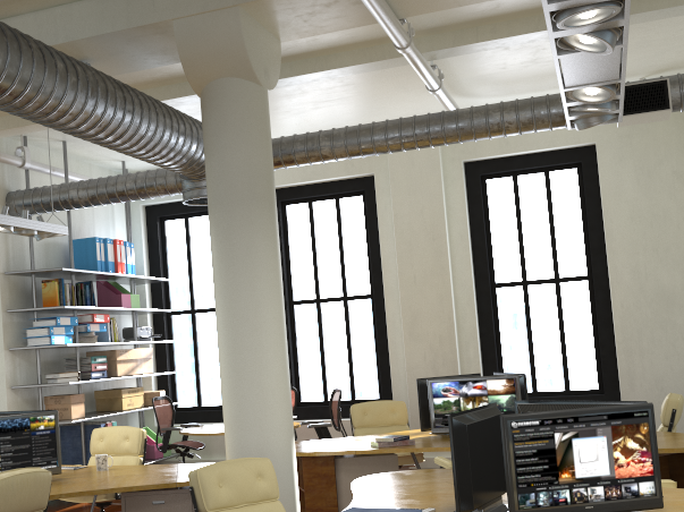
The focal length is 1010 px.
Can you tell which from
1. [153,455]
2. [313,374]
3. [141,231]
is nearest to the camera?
[153,455]

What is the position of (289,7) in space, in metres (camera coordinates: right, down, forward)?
(-0.39, -1.81, 7.44)

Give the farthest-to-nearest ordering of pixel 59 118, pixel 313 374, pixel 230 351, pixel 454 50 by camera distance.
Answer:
pixel 313 374 → pixel 454 50 → pixel 230 351 → pixel 59 118

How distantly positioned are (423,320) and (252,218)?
21.0ft

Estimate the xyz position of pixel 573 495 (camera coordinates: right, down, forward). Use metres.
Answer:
(1.07, 1.14, 5.05)

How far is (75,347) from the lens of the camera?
11996mm

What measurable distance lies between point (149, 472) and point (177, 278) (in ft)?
41.2

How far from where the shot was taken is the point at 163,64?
27.7 feet

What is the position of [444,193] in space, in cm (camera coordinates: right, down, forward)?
(128, -81, 1365)

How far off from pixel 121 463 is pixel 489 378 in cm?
349

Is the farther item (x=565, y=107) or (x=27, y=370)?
(x=27, y=370)

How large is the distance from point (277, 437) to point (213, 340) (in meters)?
13.1

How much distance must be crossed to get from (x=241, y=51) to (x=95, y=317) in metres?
5.78

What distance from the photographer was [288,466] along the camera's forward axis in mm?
7383

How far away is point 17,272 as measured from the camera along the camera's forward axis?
1127 centimetres

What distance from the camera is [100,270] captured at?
12652 mm

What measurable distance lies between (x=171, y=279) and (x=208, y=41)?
524 inches

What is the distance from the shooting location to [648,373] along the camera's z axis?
1310 centimetres

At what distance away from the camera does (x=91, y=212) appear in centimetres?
1365

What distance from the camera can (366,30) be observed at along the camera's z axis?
30.3 feet

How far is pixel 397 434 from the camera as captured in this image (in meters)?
10.3

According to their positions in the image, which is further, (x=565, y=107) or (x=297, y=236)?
(x=297, y=236)

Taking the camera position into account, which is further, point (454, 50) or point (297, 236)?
point (297, 236)
